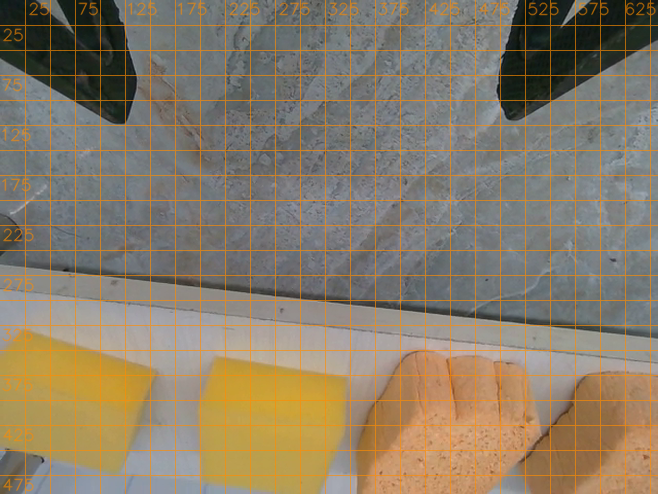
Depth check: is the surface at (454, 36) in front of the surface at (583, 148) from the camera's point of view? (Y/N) Y
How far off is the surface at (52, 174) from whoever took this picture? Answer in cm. 22.4 centimetres
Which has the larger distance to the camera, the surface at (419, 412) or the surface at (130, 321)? The surface at (130, 321)
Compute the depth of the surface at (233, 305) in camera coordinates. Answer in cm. 19.2 centimetres
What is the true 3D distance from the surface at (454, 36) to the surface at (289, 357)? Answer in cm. 16.5 centimetres
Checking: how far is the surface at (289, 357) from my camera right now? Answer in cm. 20.3 centimetres
